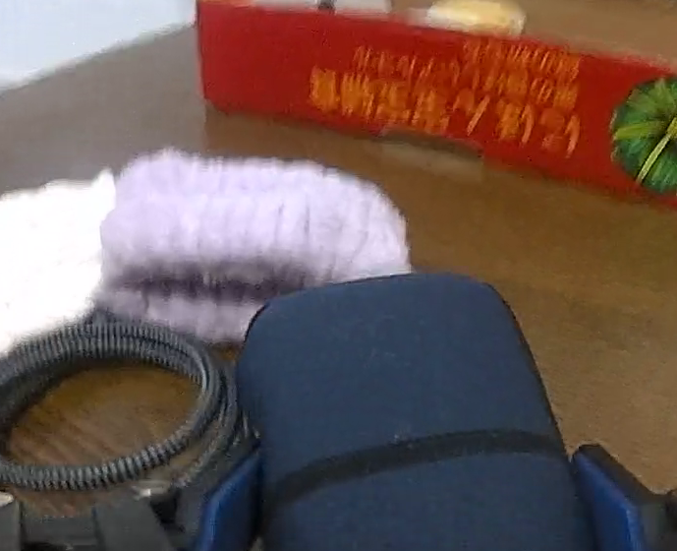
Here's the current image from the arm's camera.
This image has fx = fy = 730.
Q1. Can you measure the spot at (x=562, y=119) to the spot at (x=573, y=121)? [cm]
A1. 0.5

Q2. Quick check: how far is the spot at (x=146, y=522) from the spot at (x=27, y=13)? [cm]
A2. 117.5

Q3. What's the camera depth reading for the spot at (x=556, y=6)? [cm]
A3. 51.8

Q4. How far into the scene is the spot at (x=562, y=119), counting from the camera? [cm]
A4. 33.3

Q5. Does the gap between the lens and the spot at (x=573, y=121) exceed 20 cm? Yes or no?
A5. yes

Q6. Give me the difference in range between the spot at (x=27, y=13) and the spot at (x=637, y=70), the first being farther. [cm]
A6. 75.7

